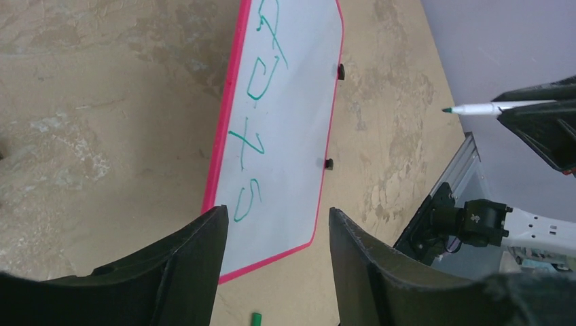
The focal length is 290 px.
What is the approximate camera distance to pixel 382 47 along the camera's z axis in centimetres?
58.1

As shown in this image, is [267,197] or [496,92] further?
[496,92]

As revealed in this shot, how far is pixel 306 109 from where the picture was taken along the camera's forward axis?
336 millimetres

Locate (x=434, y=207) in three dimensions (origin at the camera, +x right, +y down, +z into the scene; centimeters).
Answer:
(32.3, 9.6, 66.2)

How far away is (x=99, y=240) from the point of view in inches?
11.67

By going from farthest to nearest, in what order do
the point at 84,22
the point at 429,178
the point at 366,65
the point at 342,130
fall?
the point at 429,178, the point at 366,65, the point at 342,130, the point at 84,22

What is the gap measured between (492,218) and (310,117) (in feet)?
1.417

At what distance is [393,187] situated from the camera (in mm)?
594

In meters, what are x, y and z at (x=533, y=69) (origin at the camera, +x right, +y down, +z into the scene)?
(0.523, -0.208, 0.626)

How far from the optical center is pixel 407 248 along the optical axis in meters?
0.611

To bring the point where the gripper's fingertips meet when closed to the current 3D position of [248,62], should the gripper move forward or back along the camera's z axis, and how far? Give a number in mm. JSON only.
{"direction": "forward", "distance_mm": 60}

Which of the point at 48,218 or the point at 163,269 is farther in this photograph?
the point at 48,218

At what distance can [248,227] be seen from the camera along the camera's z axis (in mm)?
238

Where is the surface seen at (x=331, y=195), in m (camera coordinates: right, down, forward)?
(0.066, 0.050, 0.492)

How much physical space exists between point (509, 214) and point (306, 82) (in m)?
0.475

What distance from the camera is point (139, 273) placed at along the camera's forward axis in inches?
2.66

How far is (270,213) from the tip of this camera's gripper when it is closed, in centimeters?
13.0

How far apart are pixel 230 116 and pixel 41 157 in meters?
0.210

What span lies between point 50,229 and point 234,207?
19.8 centimetres

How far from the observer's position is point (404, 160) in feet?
2.035

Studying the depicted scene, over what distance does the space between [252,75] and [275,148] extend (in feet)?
0.246

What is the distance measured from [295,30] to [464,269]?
0.770m

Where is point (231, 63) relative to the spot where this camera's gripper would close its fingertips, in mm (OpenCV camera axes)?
(-33, -92, 45)

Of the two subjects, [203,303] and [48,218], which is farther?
[48,218]

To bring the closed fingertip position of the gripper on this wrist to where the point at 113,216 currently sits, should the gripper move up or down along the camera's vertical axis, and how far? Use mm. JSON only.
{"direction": "down", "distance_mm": 30}

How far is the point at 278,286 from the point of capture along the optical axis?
1.393 ft

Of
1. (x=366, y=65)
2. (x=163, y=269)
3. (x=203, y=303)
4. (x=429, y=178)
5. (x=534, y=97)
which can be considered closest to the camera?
(x=163, y=269)
